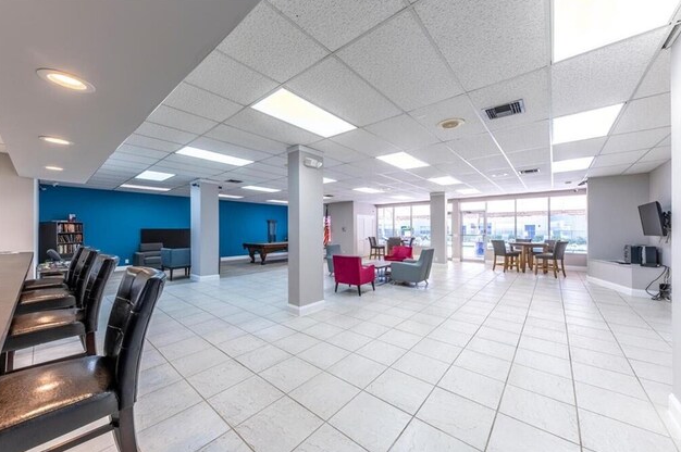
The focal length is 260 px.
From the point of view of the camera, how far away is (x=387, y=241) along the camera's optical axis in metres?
9.95

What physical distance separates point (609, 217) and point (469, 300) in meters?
4.60

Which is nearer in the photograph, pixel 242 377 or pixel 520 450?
pixel 520 450

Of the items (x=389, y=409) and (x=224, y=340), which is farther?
(x=224, y=340)

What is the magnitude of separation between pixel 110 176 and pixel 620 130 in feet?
31.8

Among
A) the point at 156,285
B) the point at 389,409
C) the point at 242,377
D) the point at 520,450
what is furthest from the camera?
the point at 242,377

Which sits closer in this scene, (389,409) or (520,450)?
(520,450)

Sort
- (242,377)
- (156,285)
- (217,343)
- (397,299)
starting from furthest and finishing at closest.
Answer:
(397,299)
(217,343)
(242,377)
(156,285)

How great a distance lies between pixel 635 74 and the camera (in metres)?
2.20

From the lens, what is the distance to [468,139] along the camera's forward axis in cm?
380

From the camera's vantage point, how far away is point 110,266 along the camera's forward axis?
2.22 meters

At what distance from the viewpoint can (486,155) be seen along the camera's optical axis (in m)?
4.61

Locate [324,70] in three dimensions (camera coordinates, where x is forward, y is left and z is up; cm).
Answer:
(214, 13, 127)

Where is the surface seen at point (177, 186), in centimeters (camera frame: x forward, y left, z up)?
(792, 484, 119)

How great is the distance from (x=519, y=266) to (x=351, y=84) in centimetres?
845

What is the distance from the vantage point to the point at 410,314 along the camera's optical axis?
411cm

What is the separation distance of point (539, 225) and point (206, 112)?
11285mm

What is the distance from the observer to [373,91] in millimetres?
2486

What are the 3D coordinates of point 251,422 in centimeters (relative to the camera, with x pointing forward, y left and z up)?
(185, 61, -136)

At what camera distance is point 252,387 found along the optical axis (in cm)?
225

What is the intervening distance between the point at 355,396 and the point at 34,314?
8.67ft

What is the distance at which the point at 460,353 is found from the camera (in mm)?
2808

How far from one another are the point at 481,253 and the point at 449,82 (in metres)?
10.0
